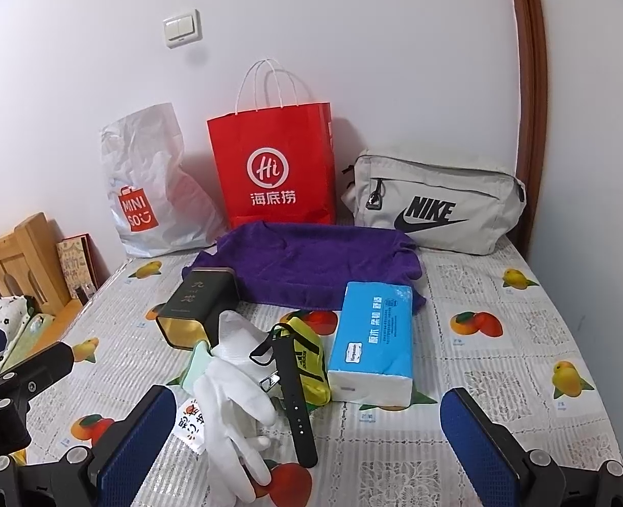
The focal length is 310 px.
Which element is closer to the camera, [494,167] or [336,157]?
[494,167]

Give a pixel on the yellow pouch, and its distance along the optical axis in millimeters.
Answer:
(309,360), 350 millimeters

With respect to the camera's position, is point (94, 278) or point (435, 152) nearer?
point (435, 152)

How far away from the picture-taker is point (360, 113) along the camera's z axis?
658 mm

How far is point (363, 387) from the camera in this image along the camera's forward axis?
0.979ft

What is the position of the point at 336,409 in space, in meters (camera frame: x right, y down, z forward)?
(0.028, 0.168, 0.309)

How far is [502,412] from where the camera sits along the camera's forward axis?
27.3 cm

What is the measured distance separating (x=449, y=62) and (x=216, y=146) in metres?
0.553

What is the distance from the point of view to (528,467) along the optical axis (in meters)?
0.053

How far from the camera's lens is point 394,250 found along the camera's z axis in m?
0.531

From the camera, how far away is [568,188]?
511mm

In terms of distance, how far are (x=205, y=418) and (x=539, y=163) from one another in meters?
0.835

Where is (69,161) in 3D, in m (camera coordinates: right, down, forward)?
(-0.735, -0.317, 0.728)

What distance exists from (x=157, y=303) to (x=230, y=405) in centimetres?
30.8

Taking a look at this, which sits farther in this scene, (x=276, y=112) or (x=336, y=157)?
(x=336, y=157)

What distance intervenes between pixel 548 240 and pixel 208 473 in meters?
0.806

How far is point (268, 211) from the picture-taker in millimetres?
655

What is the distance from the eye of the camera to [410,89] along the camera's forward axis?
618 millimetres
